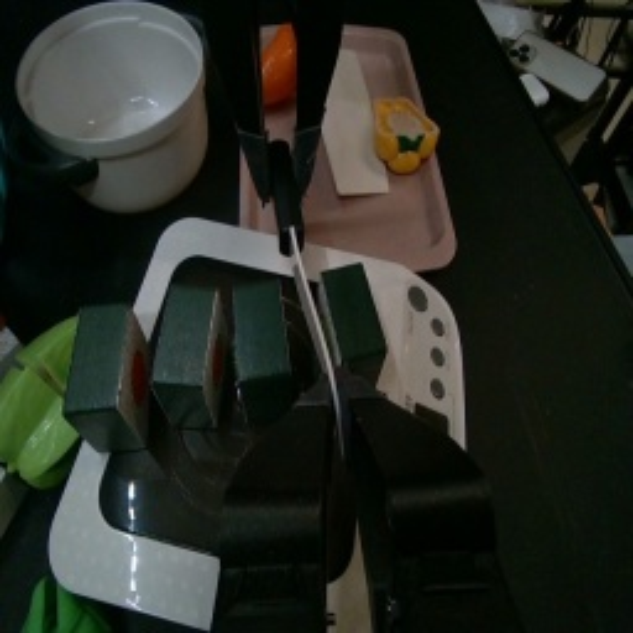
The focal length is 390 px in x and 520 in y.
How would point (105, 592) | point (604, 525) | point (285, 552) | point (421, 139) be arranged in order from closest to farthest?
1. point (285, 552)
2. point (105, 592)
3. point (604, 525)
4. point (421, 139)

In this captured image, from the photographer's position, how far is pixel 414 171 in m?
0.319

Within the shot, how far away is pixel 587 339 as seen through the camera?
0.885 feet

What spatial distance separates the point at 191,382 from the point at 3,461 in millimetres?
108

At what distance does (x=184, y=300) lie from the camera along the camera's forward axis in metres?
0.170

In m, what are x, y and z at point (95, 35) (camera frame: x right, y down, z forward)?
(-0.172, -0.164, 0.296)

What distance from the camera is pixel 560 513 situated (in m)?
0.219

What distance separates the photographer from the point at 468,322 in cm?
26.6

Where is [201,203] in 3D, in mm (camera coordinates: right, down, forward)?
(-89, -66, 295)

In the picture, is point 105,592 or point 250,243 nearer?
point 105,592

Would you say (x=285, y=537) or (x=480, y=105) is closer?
(x=285, y=537)

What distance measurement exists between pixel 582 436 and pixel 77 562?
0.912ft

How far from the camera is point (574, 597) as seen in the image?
0.663 ft

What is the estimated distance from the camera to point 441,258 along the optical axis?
0.913ft

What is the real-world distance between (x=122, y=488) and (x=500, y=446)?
0.206 meters

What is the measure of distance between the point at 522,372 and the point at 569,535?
0.249ft

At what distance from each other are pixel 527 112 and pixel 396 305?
25.9 cm

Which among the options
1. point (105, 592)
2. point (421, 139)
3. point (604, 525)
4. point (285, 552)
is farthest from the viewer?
point (421, 139)

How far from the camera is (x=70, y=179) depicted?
0.245 m

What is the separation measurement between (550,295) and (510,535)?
140 mm

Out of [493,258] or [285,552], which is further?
[493,258]

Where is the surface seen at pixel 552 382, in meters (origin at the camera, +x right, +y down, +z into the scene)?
(0.155, 0.031, 0.253)

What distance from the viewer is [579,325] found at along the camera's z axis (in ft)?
0.900
